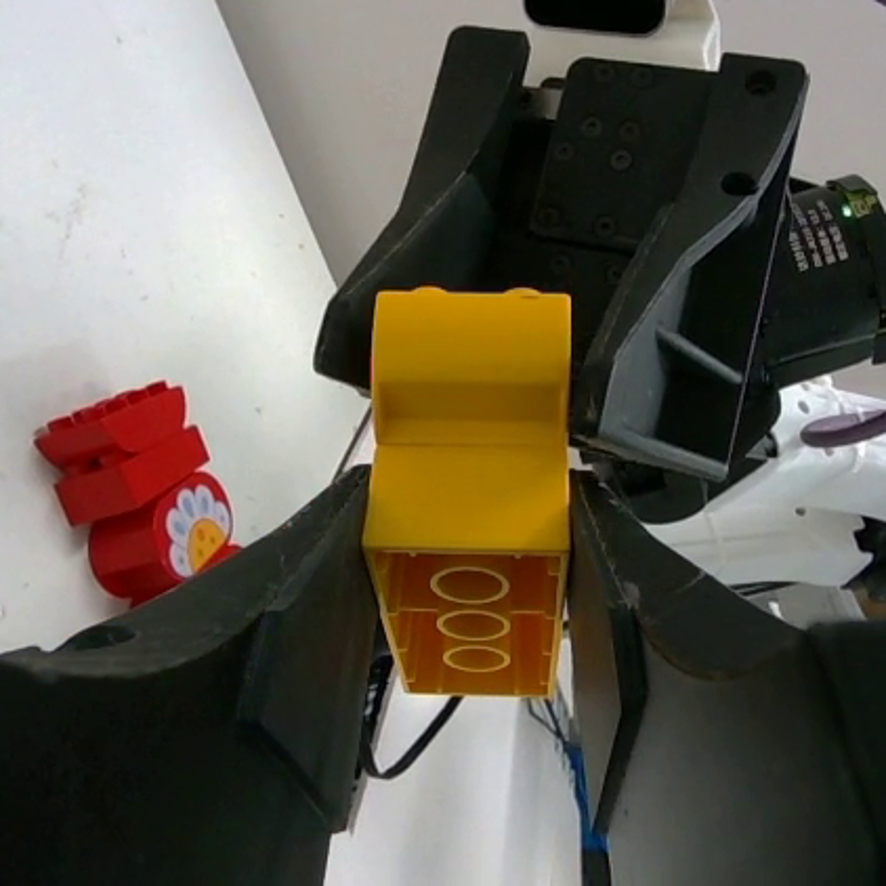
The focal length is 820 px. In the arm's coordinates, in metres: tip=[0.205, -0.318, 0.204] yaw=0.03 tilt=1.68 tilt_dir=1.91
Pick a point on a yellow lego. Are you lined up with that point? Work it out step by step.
Yellow lego: pixel (467, 498)
Going straight down, the gripper lands at: (484, 483)
Error right in the picture ~ -0.008 m
Error up in the picture ~ -0.015 m
Picture right, in the arm's axes = (cos(yaw), sin(yaw)) = (cos(0.03), sin(0.03)) = (1.000, 0.030)
Picture up, in the arm's axes = (-sin(yaw), cos(yaw)) = (-0.030, 1.000)
Move = error right * picture right + error up * picture up = -0.008 * (1.000, 0.030) + (-0.015) * (-0.030, 1.000) = (-0.008, -0.015) m
New position = tip + move = (0.205, -0.318) + (-0.008, -0.015) = (0.197, -0.333) m
Length of the move = sqrt((-0.008)**2 + (-0.015)**2) = 0.017 m
Lined up (within 0.02 m)? 0.017 < 0.02, so yes
